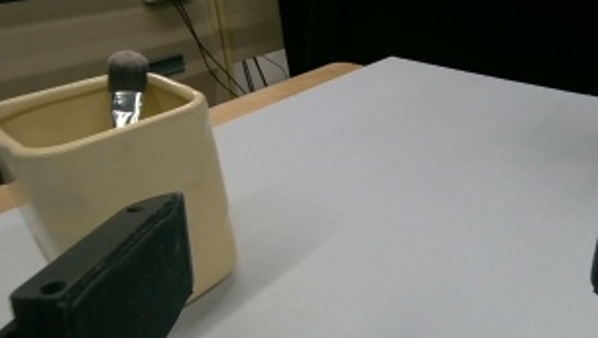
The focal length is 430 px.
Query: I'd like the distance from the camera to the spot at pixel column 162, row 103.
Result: 9.6in
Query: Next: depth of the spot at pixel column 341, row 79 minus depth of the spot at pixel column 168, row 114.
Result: 14.4in
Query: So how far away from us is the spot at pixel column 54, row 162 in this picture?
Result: 6.6in
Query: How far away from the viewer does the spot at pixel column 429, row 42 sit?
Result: 48.9in
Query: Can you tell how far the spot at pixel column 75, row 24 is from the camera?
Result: 51.9in
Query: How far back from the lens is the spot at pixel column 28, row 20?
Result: 48.9in
